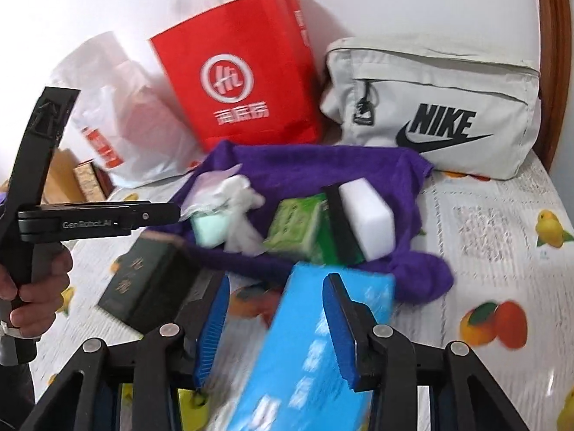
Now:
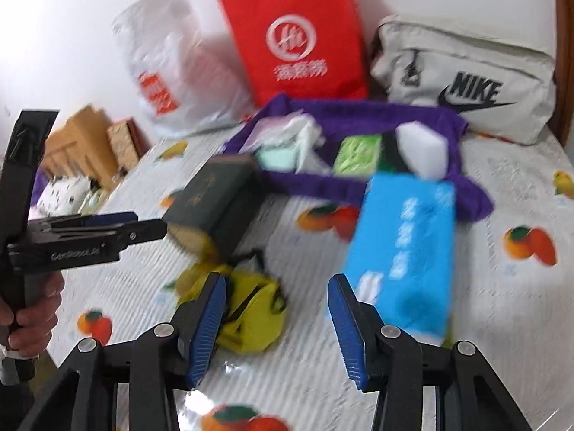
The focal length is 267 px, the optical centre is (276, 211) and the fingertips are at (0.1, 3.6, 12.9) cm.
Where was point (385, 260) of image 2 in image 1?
[290, 381]
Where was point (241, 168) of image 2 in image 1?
[167, 247]
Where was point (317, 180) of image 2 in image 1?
[245, 259]
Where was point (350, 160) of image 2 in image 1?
[282, 234]
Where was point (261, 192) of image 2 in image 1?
[194, 267]
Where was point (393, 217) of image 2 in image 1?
[305, 330]
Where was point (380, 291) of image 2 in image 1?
[275, 419]
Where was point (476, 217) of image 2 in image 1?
[427, 298]
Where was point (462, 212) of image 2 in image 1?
[409, 297]
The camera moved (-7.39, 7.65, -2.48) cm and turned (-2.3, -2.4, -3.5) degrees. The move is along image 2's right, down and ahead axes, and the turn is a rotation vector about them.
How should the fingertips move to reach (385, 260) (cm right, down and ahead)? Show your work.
Match in image 1: (290, 381)
Lens distortion: too large to triangulate
Estimated depth: about 18.5 cm
Right of the camera: about 8.1 cm
Down from the camera: about 3.6 cm
From the fingertips = (right, down, depth) - fingertips = (8.1, 3.6, 18.5) - (0.1, 3.6, 12.9) = (8.0, 0.0, 5.6) cm
If I closed now, would that point be between the fingertips? no
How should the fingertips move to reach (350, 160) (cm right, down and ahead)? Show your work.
Match in image 1: (282, 234)
Lens distortion: small
With the camera's turn undone = (282, 234) rotated by (2.3, 2.4, 3.5) degrees = (292, 224)
Shift in y = 224 - 160 = 64 px
Pixels from centre = 224 - 211 = 13 px
Depth = (focal length * move down - pixels from centre * move ahead) / shift = (267 * 7.65 - 13 * (-2.48)) / 64 = (2042.55 - (-32.24)) / 64 = 2074.79 / 64 = 32.4 cm
Right of the camera: about 9.4 cm
Down from the camera: about -6.5 cm
From the fingertips = (right, down, depth) - fingertips = (9.4, -6.5, 32.4) - (0.1, 3.6, 12.9) = (9.3, -10.1, 19.5) cm
If I closed now, would that point be between the fingertips? no
